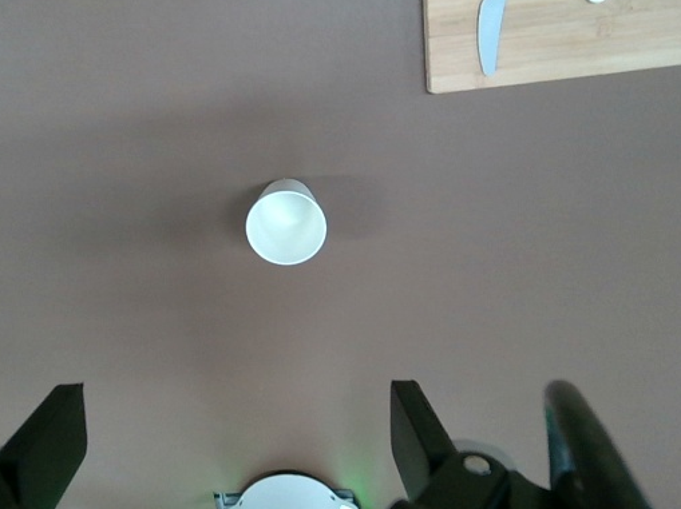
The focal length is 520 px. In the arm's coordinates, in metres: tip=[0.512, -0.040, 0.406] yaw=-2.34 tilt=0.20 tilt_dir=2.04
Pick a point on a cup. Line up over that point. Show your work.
Cup: at (285, 225)
Going straight down, the gripper lands at: (282, 142)
Offset right in the picture ≈ 0.004 m
Offset up in the picture ≈ -0.086 m
Picture right, in the arm's axes = (cos(yaw), sin(yaw)) = (cos(-2.34), sin(-2.34)) = (-0.696, -0.718)
Picture up, in the arm's axes = (-sin(yaw), cos(yaw)) = (0.718, -0.696)
Move = offset right · picture right + offset up · picture up = 0.004 · (-0.696, -0.718) + (-0.086) · (0.718, -0.696) = (-0.065, 0.057) m
Target = tip + move = (0.512, -0.040) + (-0.065, 0.057) = (0.447, 0.017) m
Distance to move = √((-0.065)² + 0.057²) = 0.086 m
Lined up before moving (within 0.02 m)? 0.086 ≥ 0.02, so no
